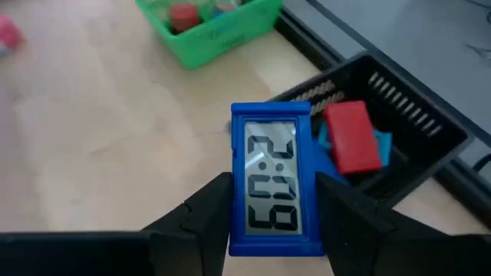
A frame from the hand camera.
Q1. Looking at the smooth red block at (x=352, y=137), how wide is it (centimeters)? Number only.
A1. 3.7

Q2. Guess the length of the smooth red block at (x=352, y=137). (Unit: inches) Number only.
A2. 2.5

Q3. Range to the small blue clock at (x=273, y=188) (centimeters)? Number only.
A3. 9.7

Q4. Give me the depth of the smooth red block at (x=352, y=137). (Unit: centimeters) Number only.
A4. 21.0

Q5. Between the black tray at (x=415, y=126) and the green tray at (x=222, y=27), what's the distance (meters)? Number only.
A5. 0.207

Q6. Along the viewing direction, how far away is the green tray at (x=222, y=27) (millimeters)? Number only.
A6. 259

